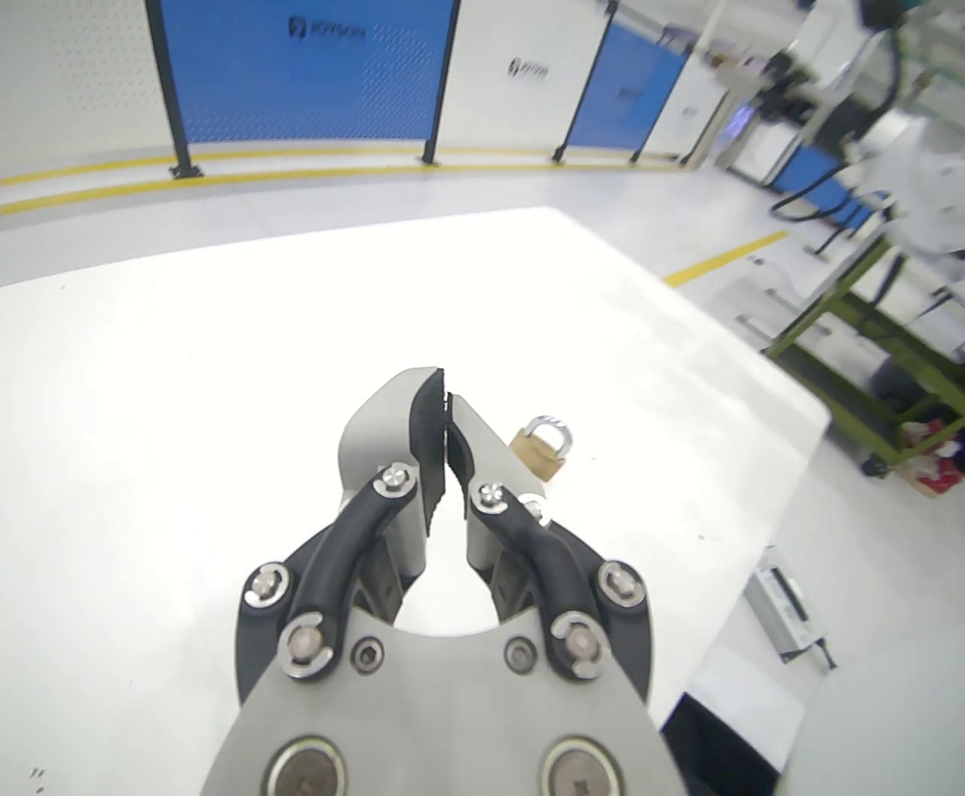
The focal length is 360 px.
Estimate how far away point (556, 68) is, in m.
2.508
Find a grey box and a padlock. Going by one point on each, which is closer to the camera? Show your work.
Grey box: at (784, 613), depth ≈ 87.3 cm
Padlock: at (536, 451), depth ≈ 29.4 cm
Compare the depths: 29.4 < 87.3
Closer: padlock
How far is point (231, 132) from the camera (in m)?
1.633
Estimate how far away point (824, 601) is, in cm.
101.9
